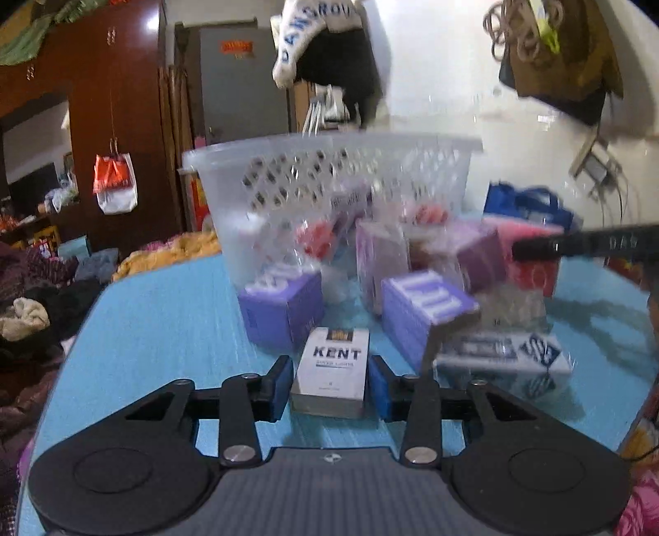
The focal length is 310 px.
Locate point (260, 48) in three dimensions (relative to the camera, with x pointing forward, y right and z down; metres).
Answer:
(1.972, -0.591, -2.106)

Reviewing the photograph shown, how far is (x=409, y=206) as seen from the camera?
0.268 metres

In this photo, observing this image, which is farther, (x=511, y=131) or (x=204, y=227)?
(x=204, y=227)

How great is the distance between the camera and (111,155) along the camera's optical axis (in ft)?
5.441

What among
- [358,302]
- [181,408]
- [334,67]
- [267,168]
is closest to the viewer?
[181,408]

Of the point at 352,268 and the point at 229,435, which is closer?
the point at 229,435

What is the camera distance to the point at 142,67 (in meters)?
1.458

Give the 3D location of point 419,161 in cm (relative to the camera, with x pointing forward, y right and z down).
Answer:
(24.3, 7.9, -11.4)

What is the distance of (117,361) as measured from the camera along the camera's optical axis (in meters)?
0.188

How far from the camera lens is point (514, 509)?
3.9 cm

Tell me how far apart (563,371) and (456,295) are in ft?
0.240

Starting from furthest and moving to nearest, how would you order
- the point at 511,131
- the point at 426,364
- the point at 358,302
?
the point at 511,131 > the point at 358,302 > the point at 426,364

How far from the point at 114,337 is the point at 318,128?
5.829ft

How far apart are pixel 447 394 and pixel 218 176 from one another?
209 mm

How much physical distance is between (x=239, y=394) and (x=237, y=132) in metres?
2.687

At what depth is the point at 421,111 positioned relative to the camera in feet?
3.249

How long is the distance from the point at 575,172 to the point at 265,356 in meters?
0.760

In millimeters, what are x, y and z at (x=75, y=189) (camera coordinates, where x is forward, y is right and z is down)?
(1638, -1941, -786)

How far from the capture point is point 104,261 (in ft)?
3.555

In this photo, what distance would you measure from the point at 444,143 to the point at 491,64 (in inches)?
30.53

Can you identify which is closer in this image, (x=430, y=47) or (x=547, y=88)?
(x=547, y=88)

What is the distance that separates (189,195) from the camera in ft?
7.251

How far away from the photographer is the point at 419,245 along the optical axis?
0.190 m
